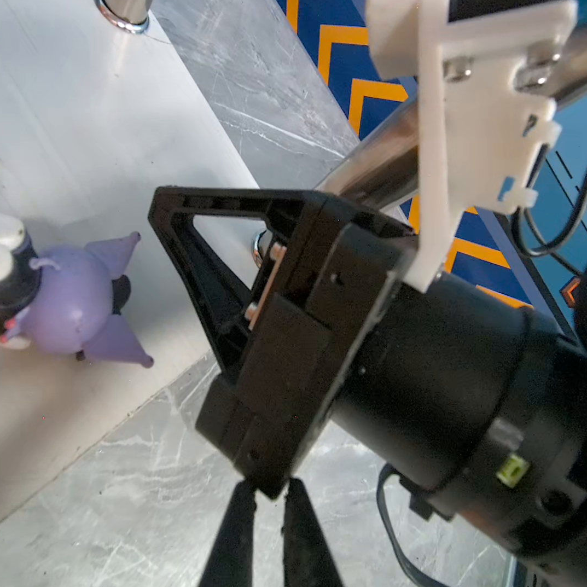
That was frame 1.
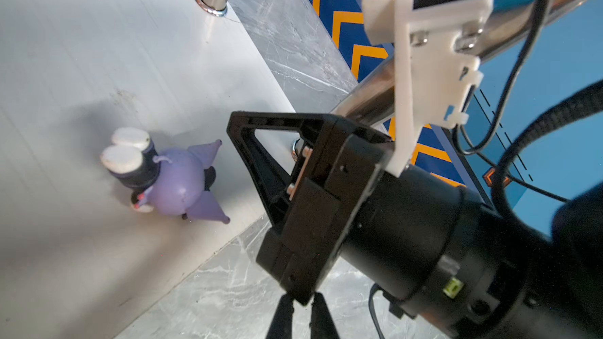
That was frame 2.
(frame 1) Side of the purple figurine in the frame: left.
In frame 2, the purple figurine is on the left.
